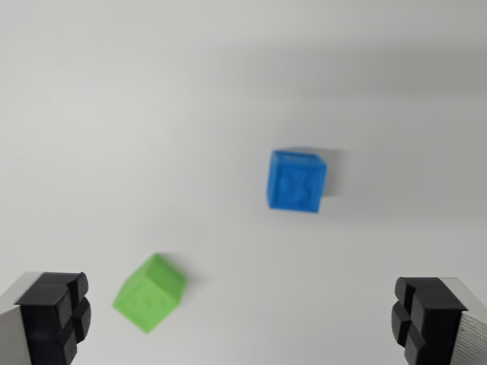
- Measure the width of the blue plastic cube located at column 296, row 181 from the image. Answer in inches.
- 2.3 inches.
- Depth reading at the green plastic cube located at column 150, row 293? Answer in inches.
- 17.0 inches.
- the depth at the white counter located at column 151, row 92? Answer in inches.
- 16.8 inches.
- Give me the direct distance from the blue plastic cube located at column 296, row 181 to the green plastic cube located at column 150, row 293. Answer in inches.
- 8.1 inches.
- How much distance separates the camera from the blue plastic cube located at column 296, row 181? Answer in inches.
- 15.9 inches.
